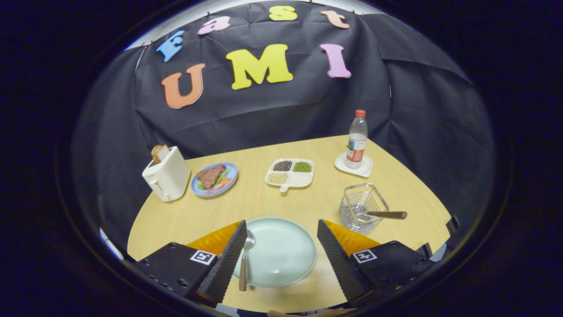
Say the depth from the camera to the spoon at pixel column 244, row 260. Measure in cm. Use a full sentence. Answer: The spoon at pixel column 244, row 260 has a depth from the camera of 21.4 centimetres.
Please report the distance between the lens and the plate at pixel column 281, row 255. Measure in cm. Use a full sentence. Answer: The plate at pixel column 281, row 255 appears at a camera distance of 23.1 centimetres.
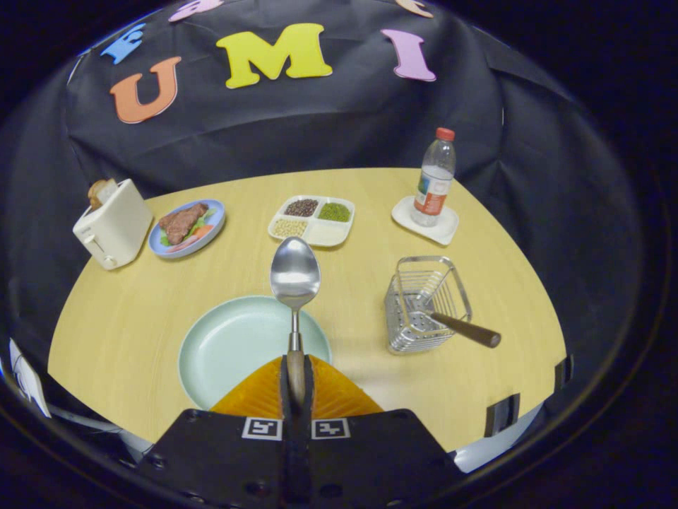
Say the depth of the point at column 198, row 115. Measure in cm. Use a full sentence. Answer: The point at column 198, row 115 has a depth from the camera of 51.6 centimetres.
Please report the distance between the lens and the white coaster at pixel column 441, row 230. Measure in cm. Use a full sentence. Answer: The white coaster at pixel column 441, row 230 appears at a camera distance of 44.6 centimetres.
